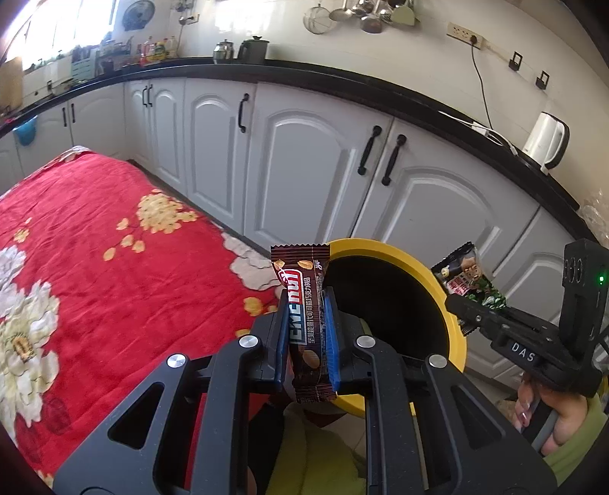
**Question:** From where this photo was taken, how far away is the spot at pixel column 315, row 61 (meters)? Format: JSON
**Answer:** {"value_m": 0.897}

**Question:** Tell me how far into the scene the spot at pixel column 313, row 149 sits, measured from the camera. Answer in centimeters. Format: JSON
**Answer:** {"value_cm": 56.9}

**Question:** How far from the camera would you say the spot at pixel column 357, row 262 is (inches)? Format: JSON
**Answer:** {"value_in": 14.5}

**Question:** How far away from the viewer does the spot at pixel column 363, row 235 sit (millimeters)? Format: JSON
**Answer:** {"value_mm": 619}

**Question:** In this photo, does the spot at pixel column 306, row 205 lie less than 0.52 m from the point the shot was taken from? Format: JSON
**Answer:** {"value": false}

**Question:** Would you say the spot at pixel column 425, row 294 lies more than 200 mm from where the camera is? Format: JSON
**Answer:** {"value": true}

